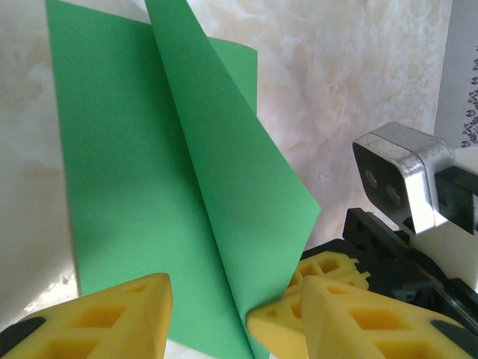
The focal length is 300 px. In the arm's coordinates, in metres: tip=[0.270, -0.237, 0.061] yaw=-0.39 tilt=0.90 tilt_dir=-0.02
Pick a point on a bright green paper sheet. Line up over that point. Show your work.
Bright green paper sheet: pixel (183, 190)
Going straight down, the gripper lands at: (151, 250)
Offset right in the image: about 0.017 m
Offset up in the image: about 0.023 m
Image right, in the arm's axes = (cos(yaw), sin(yaw)) = (cos(-0.39), sin(-0.39)) = (0.925, -0.380)
Image up, in the arm's axes = (-sin(yaw), cos(yaw)) = (0.380, 0.925)
Move = offset right * image right + offset up * image up = 0.017 * (0.925, -0.380) + 0.023 * (0.380, 0.925) = (0.024, 0.015) m
Target = tip + move = (0.270, -0.237) + (0.024, 0.015) = (0.294, -0.222) m
Length of the move = sqrt(0.024^2 + 0.015^2) = 0.028 m
Lined up to begin with (within 0.02 m)? 0.028 >= 0.02, so no
